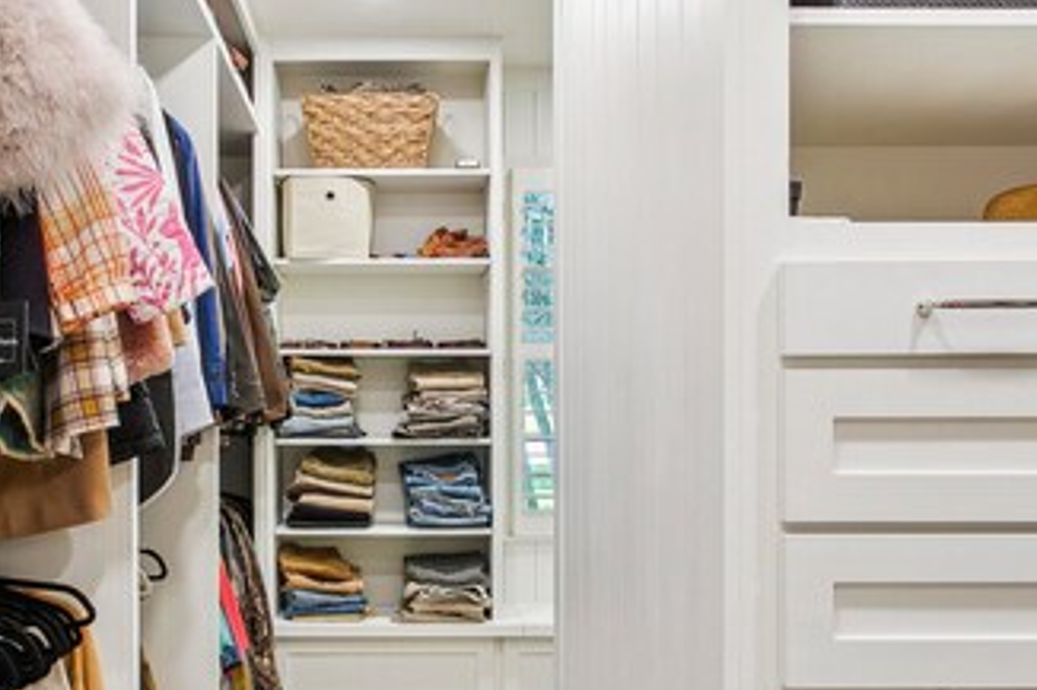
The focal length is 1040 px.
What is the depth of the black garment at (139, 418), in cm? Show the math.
Edges: (136, 384), (135, 459)
Physical size ≈ 10.9 cm
Size in the image = √((136 - 135)² + (459 - 384)²) = 75 px
Distance from the camera = focal length × physical size / size in the image = 1040 × 10.9 / 75 = 151.1 cm
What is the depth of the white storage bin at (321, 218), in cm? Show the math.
Edges: (280, 217), (374, 217)
Physical size ≈ 30.6 cm
Size in the image = 374 - 280 = 94 px
Distance from the camera = focal length × physical size / size in the image = 1040 × 30.6 / 94 = 338.6 cm
